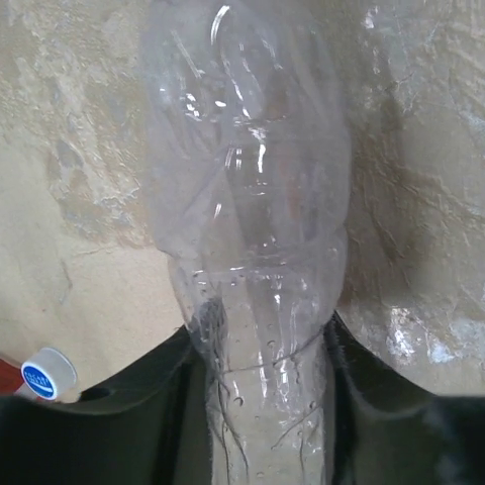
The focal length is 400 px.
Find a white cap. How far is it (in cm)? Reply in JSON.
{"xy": [47, 373], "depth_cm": 23.6}
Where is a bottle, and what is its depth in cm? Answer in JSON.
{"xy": [248, 187], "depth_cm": 12.6}
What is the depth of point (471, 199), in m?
0.12
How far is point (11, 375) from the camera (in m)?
0.26
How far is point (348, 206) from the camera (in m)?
0.14
